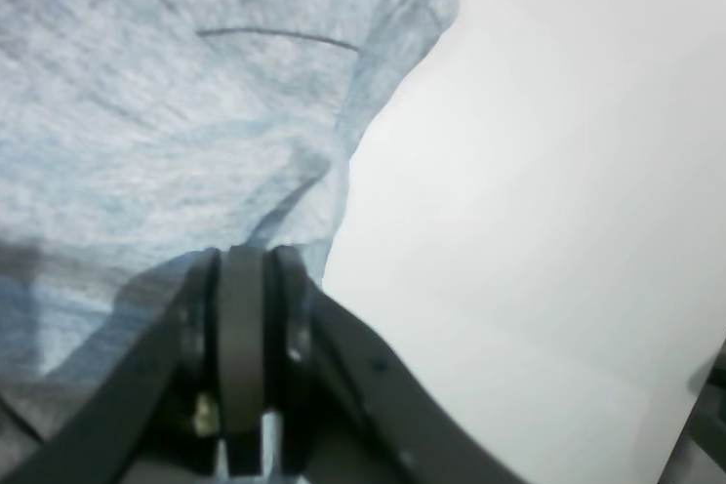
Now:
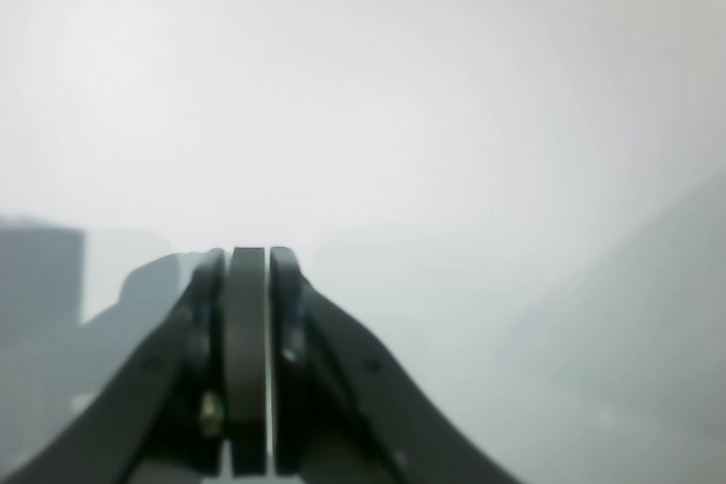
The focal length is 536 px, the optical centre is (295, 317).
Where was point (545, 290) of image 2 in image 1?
[458, 224]
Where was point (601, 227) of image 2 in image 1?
[506, 168]
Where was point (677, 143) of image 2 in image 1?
[570, 94]
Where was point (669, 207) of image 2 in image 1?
[566, 153]
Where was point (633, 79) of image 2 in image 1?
[527, 32]
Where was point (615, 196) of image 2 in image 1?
[516, 139]
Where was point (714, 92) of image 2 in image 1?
[600, 48]
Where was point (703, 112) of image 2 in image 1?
[591, 67]
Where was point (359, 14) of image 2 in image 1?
out of view
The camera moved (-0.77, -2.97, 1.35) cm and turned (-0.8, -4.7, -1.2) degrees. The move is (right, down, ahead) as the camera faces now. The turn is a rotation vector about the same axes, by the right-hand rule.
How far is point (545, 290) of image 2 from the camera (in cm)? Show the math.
Same point in image 1: (458, 224)
Lens distortion: small
Corrected for the turn = (458, 224) rotated by (0.8, 4.7, 1.2) degrees = (510, 217)
Parallax in y = 217 - 290 = -73 px
Pixels from centre = 217 - 317 = -100 px
Depth = (focal length * move down - pixels from centre * move ahead) / parallax = (536 * (-2.97) - (-100) * 1.35) / (-73) = (-1591.92 - (-135)) / (-73) = -1456.92 / (-73) = 20.0 cm
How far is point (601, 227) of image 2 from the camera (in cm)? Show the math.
Same point in image 1: (506, 168)
Lens distortion: small
Corrected for the turn = (506, 168) rotated by (0.8, 4.7, 1.2) degrees = (563, 159)
Parallax in y = 159 - 227 = -68 px
Pixels from centre = 159 - 317 = -158 px
Depth = (focal length * move down - pixels from centre * move ahead) / parallax = (536 * (-2.97) - (-158) * 1.35) / (-68) = (-1591.92 - (-213.3)) / (-68) = -1378.62 / (-68) = 20.3 cm
